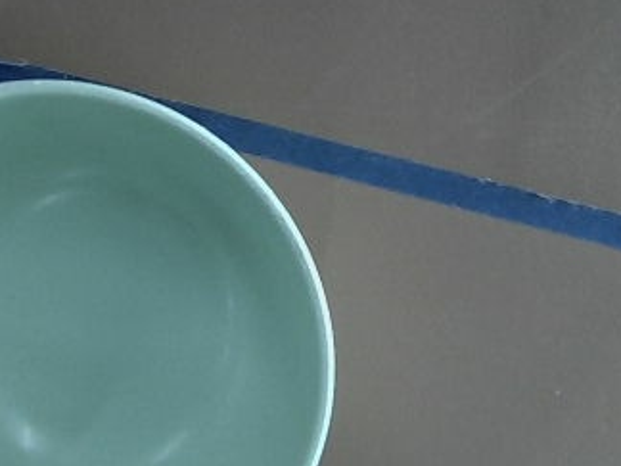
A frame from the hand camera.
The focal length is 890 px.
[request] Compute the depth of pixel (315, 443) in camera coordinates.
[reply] 21.5cm
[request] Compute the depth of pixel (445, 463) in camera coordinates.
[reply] 27.3cm
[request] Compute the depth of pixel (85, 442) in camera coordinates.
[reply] 25.8cm
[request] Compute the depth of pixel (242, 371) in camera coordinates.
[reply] 25.3cm
